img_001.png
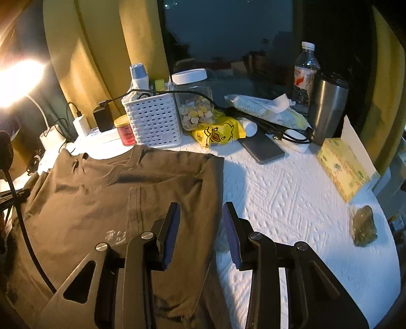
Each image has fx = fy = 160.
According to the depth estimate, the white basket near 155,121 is 27.3 centimetres from the camera.
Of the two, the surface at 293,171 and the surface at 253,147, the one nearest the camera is the surface at 293,171.
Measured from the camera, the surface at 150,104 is 24.9 centimetres away.
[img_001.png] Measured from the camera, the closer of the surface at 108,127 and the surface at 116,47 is the surface at 116,47.
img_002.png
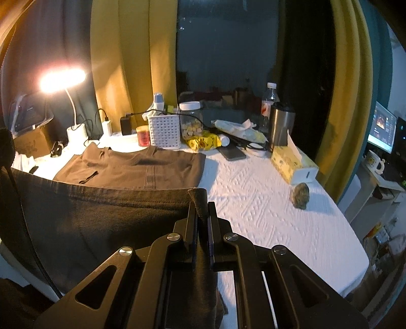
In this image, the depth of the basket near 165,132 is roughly 45.5 centimetres.
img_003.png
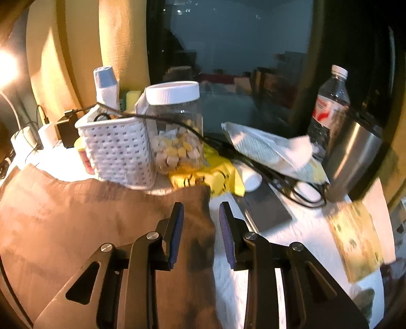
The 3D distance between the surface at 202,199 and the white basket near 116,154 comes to 11.8 centimetres.
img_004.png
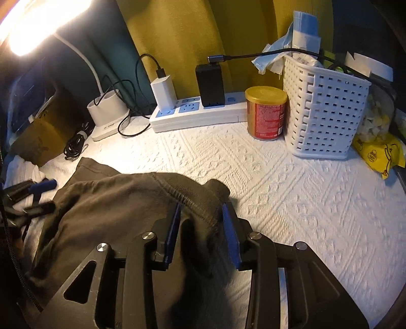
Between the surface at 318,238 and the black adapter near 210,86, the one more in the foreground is the surface at 318,238.
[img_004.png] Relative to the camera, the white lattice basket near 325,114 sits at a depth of 11.7 centimetres.
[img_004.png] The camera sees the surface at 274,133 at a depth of 18.8 centimetres.
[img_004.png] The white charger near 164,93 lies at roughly 23.1 centimetres from the camera.
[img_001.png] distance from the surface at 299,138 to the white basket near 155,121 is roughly 28.3 centimetres
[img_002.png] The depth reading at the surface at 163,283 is 4.6 centimetres.
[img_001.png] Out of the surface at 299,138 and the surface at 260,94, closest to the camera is the surface at 299,138.
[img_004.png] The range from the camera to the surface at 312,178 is 14.4 centimetres.
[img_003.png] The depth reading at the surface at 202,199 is 17.1 centimetres.
